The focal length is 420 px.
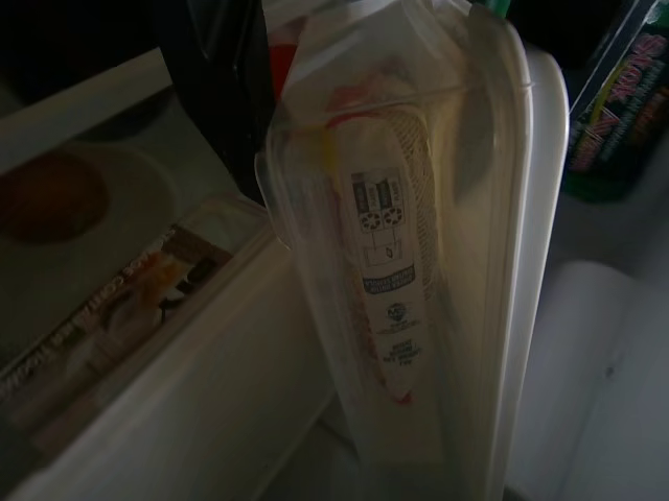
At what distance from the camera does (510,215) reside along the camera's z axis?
0.059 m

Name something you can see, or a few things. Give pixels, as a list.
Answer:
- printed label (389,262)

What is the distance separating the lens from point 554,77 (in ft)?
0.161

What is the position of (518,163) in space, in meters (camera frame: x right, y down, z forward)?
(0.023, -0.010, 0.052)

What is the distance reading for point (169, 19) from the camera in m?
0.061

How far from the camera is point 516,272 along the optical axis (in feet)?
0.187

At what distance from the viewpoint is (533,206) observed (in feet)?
0.189

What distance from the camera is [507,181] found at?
0.055 meters

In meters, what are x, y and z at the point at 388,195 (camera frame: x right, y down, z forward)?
(0.007, -0.007, 0.060)

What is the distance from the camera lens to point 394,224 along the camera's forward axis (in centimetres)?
6.2

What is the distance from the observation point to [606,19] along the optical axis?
0.203 ft
